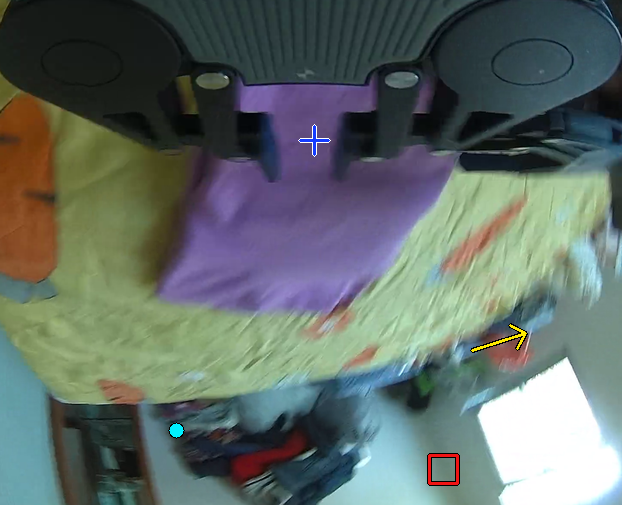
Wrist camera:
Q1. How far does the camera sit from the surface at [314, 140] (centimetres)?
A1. The surface at [314, 140] sits about 18.5cm away.

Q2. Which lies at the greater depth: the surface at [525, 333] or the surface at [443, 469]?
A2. The surface at [443, 469] is farther.

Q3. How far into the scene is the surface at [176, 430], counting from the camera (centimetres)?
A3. Maybe 180.1cm.

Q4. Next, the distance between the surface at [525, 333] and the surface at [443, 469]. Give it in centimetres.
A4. Somewhere around 224.4cm.

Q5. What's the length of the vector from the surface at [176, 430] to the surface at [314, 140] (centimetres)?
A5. 225.4cm

